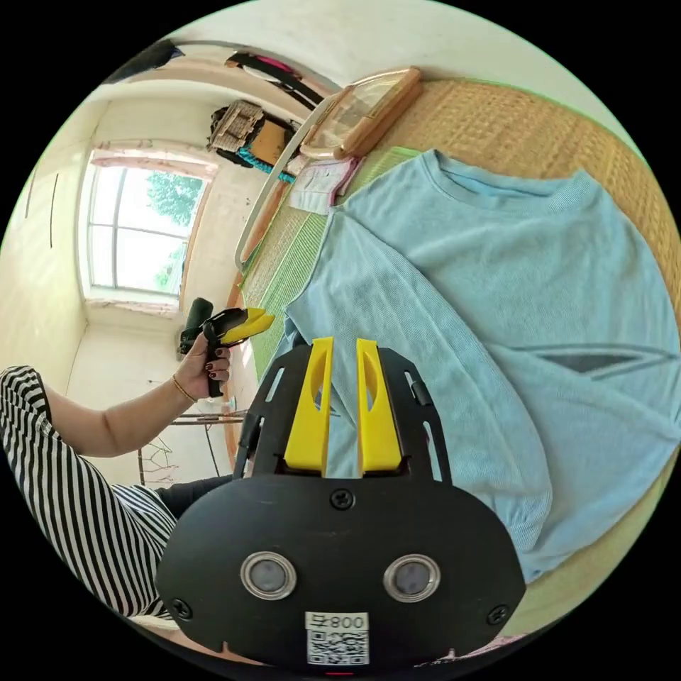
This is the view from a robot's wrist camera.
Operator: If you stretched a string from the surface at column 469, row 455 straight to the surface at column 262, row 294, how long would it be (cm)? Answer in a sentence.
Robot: It's about 78.2 centimeters.
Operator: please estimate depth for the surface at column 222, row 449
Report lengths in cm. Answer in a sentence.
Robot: The surface at column 222, row 449 sits about 321.2 centimeters away.
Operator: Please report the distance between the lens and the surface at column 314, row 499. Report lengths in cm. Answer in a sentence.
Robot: I'd estimate 4.5 centimeters.
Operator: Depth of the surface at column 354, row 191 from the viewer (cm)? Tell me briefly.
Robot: Maybe 39.0 centimeters.
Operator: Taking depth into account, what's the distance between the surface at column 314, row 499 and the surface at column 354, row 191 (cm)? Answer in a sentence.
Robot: That's roughly 53.7 centimeters.
